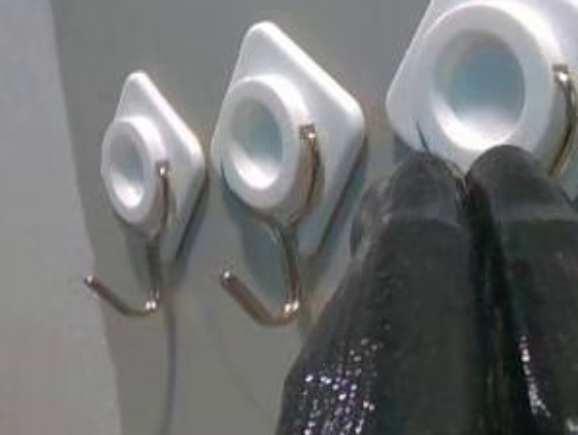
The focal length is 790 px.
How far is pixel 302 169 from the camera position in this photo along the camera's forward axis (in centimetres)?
16.4

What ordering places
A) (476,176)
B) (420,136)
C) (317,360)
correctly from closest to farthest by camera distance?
(317,360) < (476,176) < (420,136)

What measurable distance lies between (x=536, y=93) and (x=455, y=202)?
45 millimetres

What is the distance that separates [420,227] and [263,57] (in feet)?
0.357

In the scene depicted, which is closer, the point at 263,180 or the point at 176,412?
the point at 263,180

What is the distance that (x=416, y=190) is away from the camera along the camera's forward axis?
0.081 m

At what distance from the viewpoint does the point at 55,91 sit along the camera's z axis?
284 mm

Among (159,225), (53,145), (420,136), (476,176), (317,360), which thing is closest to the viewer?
(317,360)

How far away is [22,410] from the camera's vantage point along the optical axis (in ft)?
1.188

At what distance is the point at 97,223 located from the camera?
0.269 meters

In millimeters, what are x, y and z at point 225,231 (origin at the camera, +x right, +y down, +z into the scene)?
(-16, 3, 211)

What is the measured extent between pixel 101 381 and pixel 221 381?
0.275 ft

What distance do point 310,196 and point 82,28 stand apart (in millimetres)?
126

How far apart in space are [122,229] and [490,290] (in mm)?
197

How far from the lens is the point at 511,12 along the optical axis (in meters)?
0.118

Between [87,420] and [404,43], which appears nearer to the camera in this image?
[404,43]

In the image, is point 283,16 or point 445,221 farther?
point 283,16

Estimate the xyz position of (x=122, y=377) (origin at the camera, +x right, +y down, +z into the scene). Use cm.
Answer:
(-5.3, 5.2, 27.6)

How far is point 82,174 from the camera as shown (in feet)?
0.895

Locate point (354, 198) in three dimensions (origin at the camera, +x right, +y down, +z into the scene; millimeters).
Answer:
(14, -4, 167)

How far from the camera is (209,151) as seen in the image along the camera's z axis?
0.205m

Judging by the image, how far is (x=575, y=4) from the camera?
0.113 m

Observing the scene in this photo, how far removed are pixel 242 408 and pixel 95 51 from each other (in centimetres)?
11.9
